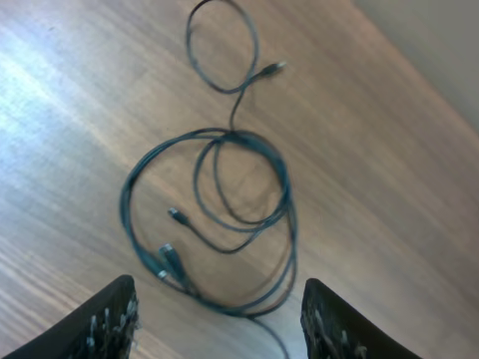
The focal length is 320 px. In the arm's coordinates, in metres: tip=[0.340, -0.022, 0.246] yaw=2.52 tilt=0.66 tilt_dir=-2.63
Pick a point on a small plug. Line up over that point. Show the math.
Small plug: pixel (181, 218)
Going straight down, the gripper lands at: (143, 241)
Offset right in the picture ~ 0.038 m
Offset up in the picture ~ 0.024 m
Picture right, in the arm's axes = (cos(yaw), sin(yaw)) = (cos(2.52), sin(2.52)) = (-0.813, 0.582)
Picture up, in the arm's axes = (-sin(yaw), cos(yaw)) = (-0.582, -0.813)
Move = offset right * picture right + offset up * picture up = 0.038 * (-0.813, 0.582) + 0.024 * (-0.582, -0.813) = (-0.045, 0.003) m
New position = tip + move = (0.340, -0.022) + (-0.045, 0.003) = (0.295, -0.019) m
Distance to move = sqrt((-0.045)**2 + 0.003**2) = 0.045 m
Lined up before the move (within 0.02 m)? 0.045 >= 0.02, so no
